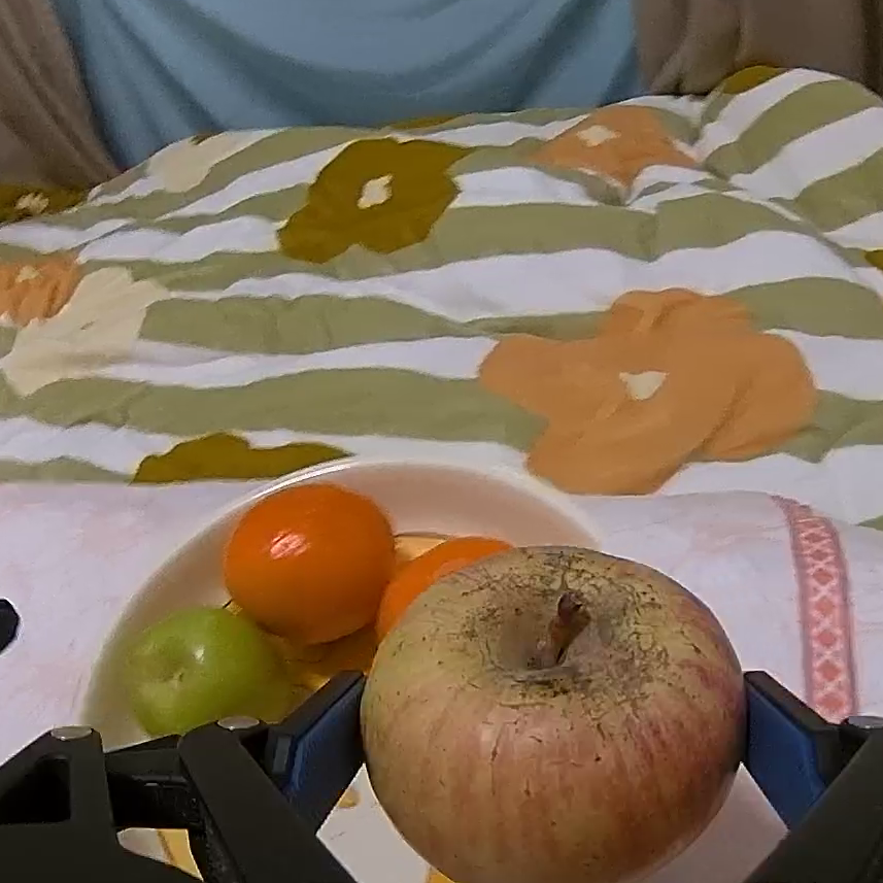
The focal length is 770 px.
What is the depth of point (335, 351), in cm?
70.1
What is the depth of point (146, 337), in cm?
76.9
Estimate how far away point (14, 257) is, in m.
0.967
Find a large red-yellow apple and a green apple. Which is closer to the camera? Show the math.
Large red-yellow apple: pixel (555, 702), depth ≈ 10.9 cm
Green apple: pixel (206, 665), depth ≈ 20.9 cm
Depths: 10.9 < 20.9
Closer to the camera: large red-yellow apple
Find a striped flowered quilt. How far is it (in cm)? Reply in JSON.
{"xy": [744, 287], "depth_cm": 67.5}
